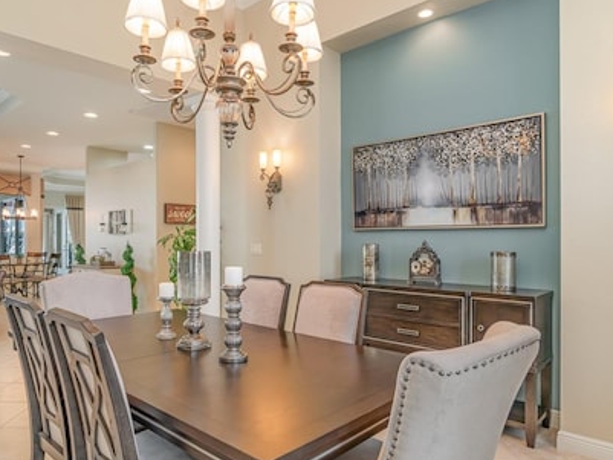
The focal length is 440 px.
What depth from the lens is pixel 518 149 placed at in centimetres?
309

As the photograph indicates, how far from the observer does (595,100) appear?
2.64 m

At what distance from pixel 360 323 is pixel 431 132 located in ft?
6.15

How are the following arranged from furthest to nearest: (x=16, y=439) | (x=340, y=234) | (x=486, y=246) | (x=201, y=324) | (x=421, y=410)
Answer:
(x=340, y=234) → (x=486, y=246) → (x=16, y=439) → (x=201, y=324) → (x=421, y=410)

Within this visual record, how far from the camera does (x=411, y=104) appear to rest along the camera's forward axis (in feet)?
11.9

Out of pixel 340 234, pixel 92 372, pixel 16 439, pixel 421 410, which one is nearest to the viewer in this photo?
pixel 421 410

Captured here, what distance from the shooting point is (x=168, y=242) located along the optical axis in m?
6.71

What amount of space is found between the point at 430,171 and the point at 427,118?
0.43 metres

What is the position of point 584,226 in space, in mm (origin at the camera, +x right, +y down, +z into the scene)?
(1595, -13, 2652)

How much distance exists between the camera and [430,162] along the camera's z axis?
3474 mm

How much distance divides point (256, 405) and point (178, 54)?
6.31ft

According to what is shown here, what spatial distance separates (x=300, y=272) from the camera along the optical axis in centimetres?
396

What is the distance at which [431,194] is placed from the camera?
3468mm

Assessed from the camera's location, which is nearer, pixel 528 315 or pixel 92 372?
pixel 92 372

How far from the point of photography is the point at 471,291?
2.84m

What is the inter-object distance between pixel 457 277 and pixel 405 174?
0.90 metres

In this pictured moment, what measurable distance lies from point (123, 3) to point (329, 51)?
176cm

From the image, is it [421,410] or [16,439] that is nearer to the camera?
[421,410]

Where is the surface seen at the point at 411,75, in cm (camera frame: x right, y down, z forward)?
(84, -124, 363)

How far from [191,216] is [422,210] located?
4293mm

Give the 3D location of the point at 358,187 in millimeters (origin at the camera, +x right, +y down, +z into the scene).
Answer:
(444, -372, 3905)

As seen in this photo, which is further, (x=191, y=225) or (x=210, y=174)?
(x=191, y=225)

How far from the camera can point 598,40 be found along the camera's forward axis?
8.69ft
